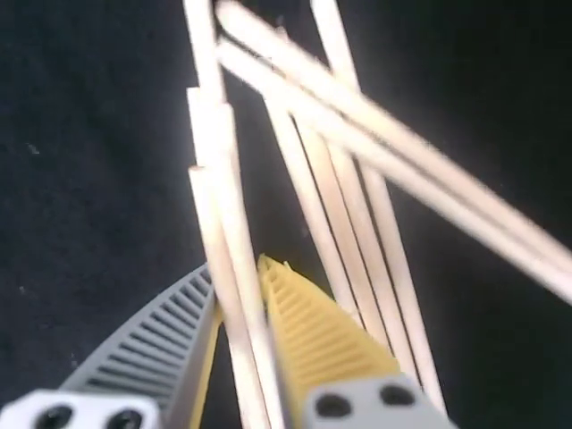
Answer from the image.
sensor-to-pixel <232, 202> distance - 11.0cm
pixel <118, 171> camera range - 11.8cm
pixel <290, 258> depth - 12.7cm
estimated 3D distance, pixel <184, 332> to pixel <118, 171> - 5.2cm
